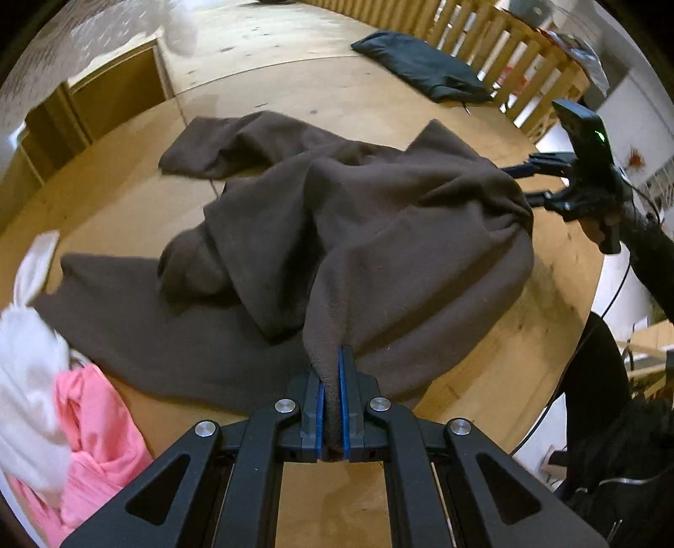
Input: The point at (129, 330): more than 8 cm from the lens or not? Yes or no?
Output: yes
Input: Which is farther from the spot the photo was taken from, the point at (114, 315) or the point at (427, 175)? Reply in plain English.
Output: It's the point at (114, 315).
Input: How far back from the point at (493, 180) is the point at (138, 326) along the optical axis? Reply in plain English.
Output: Estimated 3.1 cm.
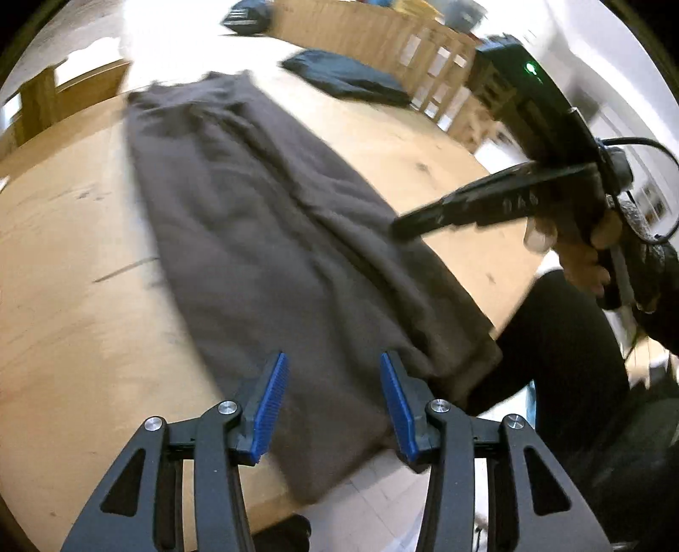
Input: The point at (277, 273): more than 40 cm from the lens or not? Yes or no?
Output: no
Input: Which is farther from the spot the photo was taken from, the point at (459, 435) or the point at (316, 71)? Reply in plain English.
Output: It's the point at (316, 71).
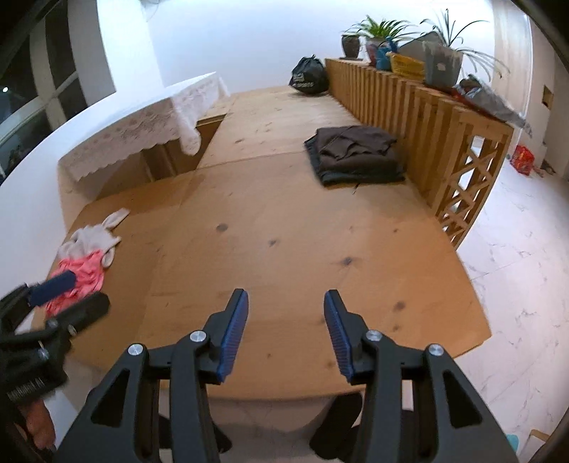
Input: The point at (283, 226): more than 100 cm from the lens or not? Yes or no?
Output: no
Input: Which is farther from the spot the photo was taken from, the point at (179, 102) or the point at (333, 376)? Reply in plain English.
Output: It's the point at (179, 102).
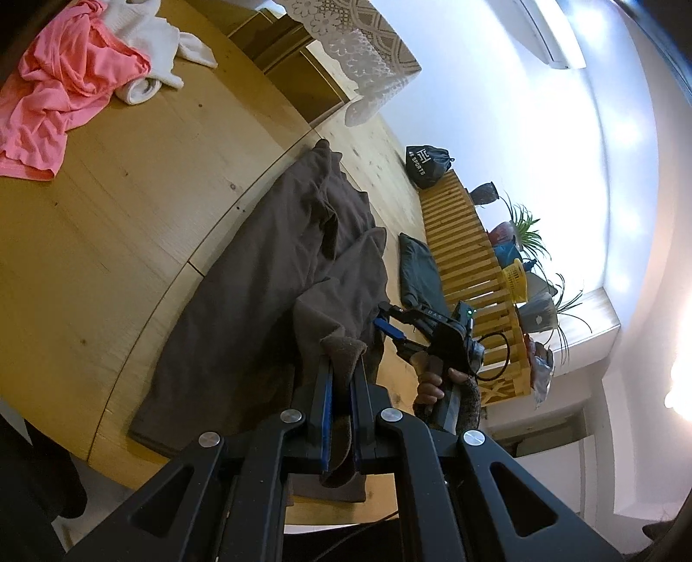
Input: The point at (147, 411): more than 10 cm from the lens or not? Yes or no?
Output: yes
Input: Which is farther from the spot the photo was taken from, the point at (392, 362) or the point at (538, 164)? Reply in plain English.
Output: It's the point at (538, 164).
